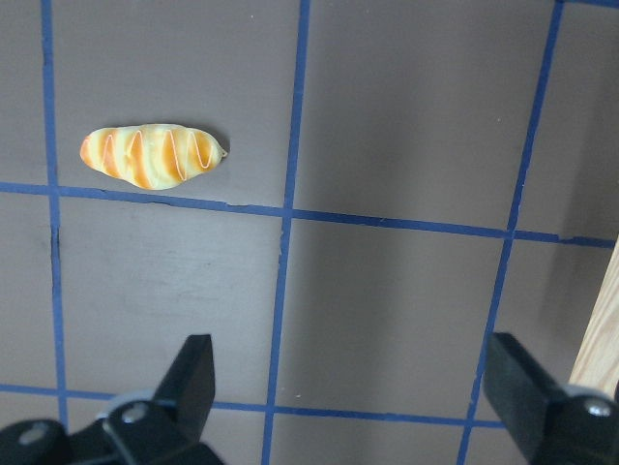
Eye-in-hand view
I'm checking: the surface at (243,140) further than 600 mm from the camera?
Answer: no
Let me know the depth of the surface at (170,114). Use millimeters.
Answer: 443 mm
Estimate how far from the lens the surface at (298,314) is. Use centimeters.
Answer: 50.2 cm
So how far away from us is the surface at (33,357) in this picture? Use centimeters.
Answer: 50.6 cm
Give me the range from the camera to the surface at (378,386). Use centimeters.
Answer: 52.8 cm
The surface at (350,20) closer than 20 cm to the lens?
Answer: no
